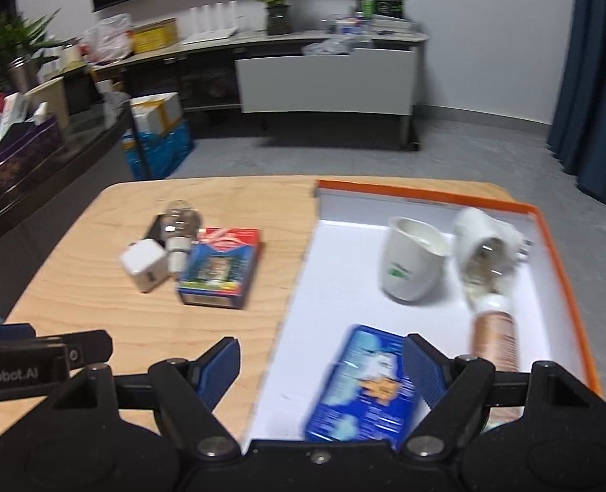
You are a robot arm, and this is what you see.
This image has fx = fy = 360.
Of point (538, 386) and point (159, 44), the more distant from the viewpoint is point (159, 44).
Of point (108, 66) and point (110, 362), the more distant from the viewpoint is point (108, 66).
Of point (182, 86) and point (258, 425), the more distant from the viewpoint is point (182, 86).
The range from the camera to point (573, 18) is 93.5 cm.
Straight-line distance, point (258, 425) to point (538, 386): 19.1 cm.
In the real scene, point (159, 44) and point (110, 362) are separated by 152.3 cm, point to point.
